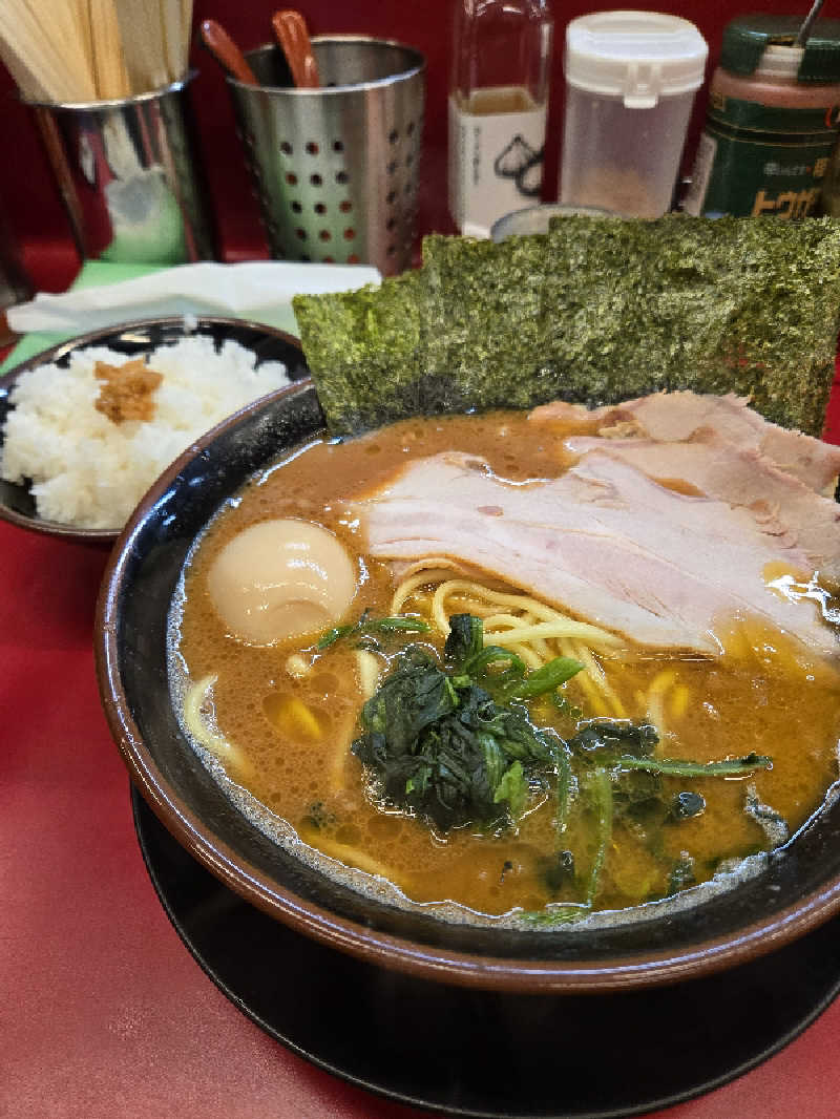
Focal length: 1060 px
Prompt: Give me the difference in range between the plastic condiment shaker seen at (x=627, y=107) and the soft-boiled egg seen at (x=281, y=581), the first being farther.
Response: Approximately 5.7 inches

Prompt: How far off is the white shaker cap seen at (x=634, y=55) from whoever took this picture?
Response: Approximately 19.7 inches

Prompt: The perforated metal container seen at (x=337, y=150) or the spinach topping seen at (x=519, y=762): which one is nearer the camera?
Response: The spinach topping

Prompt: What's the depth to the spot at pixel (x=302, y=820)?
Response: Approximately 12.8 inches

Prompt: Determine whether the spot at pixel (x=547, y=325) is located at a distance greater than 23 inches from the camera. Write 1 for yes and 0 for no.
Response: 0

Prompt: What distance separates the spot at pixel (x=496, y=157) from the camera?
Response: Approximately 22.8 inches

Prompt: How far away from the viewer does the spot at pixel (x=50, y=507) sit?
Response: Approximately 17.3 inches

